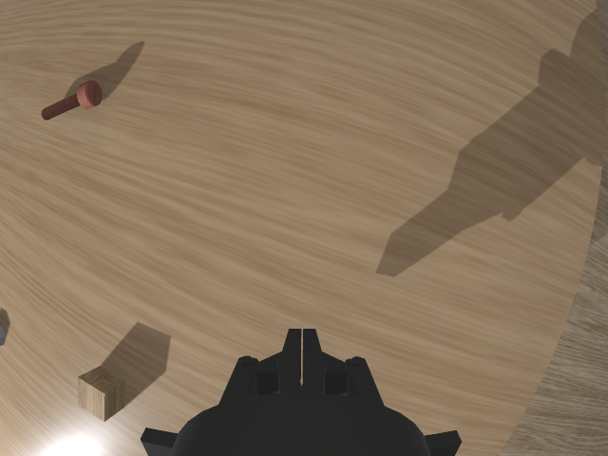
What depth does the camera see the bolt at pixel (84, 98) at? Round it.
7 in

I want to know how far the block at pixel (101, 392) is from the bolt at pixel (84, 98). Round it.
7 in

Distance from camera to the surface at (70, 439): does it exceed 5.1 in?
Yes

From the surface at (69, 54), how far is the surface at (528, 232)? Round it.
14 in

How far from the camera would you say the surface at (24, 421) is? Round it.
7 in

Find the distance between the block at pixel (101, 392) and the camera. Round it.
6 in

